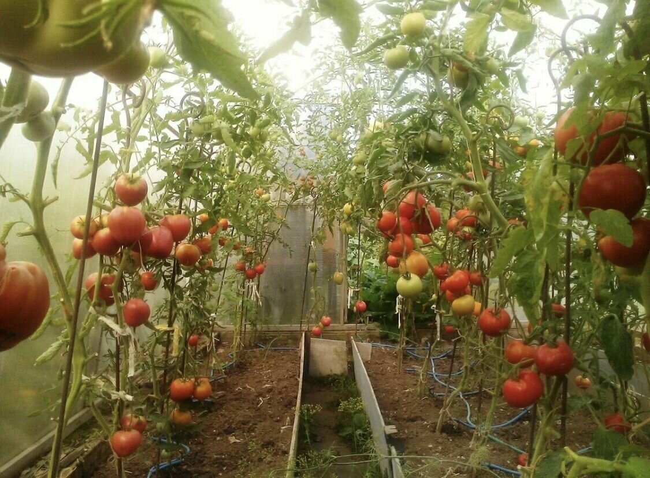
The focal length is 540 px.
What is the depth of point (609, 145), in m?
0.64
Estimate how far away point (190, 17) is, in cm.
36.6
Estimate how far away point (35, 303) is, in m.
0.43
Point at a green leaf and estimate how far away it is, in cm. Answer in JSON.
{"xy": [617, 346], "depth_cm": 76.4}
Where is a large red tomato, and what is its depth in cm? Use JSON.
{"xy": [587, 144], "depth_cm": 62.1}
